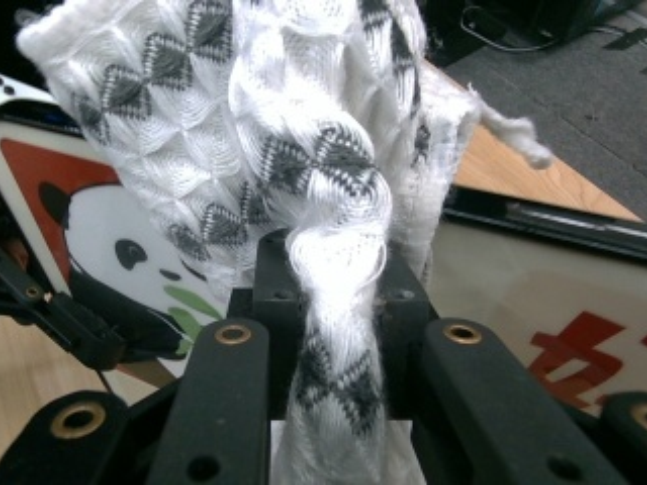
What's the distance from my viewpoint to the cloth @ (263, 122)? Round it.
7 cm

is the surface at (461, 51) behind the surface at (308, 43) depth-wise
yes

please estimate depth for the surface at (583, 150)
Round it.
124 cm

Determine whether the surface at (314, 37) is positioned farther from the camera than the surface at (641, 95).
no

